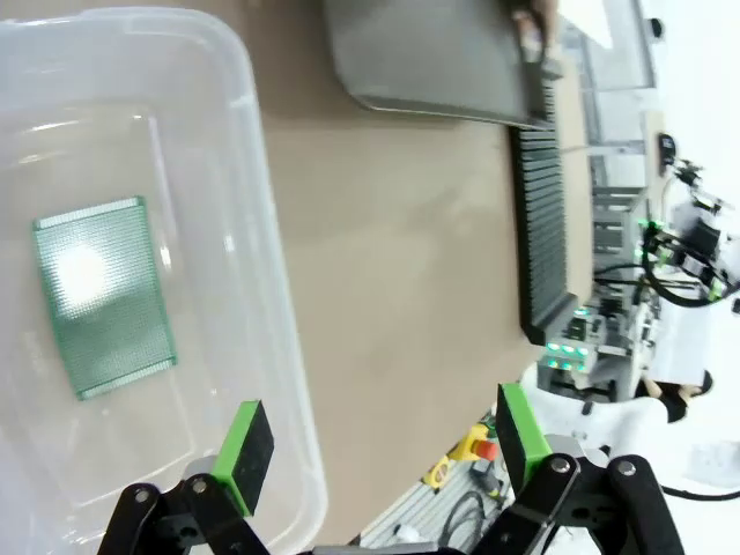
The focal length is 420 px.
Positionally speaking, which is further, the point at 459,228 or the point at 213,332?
the point at 459,228

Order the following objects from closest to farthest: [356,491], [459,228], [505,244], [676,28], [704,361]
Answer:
[356,491], [459,228], [505,244], [704,361], [676,28]

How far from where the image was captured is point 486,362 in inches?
23.73

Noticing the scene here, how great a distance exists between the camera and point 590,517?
0.084 metres

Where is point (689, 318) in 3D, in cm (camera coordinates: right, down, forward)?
(198.1, 21.7, 206.1)

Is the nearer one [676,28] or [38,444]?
[38,444]

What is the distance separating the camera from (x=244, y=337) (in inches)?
10.06

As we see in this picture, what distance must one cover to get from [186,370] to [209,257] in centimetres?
9.0

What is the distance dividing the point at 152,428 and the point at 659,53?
4279 mm

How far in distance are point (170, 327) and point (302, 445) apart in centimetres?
12.4

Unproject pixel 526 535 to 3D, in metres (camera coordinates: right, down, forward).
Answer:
(0.032, 0.052, 0.071)

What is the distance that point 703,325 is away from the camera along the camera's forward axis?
195.9 centimetres

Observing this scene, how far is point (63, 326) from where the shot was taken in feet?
0.714

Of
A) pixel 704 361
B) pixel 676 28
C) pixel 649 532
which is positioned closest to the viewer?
pixel 649 532

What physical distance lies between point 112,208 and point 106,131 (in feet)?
0.172

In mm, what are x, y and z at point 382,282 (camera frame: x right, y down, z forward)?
(12, -1, 425)

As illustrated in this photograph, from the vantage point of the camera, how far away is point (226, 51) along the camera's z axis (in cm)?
18.0

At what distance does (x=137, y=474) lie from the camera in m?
0.256

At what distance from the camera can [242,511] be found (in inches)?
4.05

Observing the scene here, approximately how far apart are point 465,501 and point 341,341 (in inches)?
29.13

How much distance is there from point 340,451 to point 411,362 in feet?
0.429

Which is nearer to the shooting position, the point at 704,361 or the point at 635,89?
the point at 704,361

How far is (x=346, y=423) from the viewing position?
40.9 centimetres
